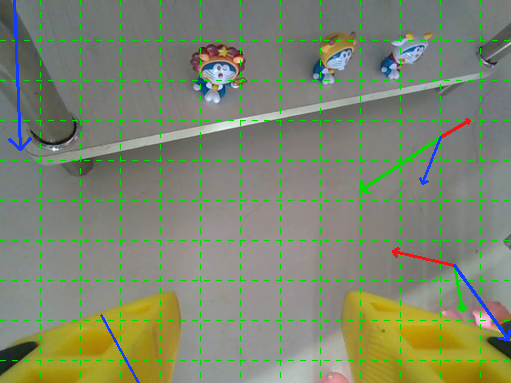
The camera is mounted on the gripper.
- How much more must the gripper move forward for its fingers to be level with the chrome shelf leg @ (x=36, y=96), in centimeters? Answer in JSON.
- {"value_cm": 9.7}
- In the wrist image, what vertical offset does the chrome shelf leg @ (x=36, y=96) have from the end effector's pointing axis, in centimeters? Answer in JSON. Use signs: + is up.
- {"up_cm": 4.6}
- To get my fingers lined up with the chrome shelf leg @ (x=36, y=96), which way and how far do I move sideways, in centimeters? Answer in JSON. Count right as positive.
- {"right_cm": -11.7}
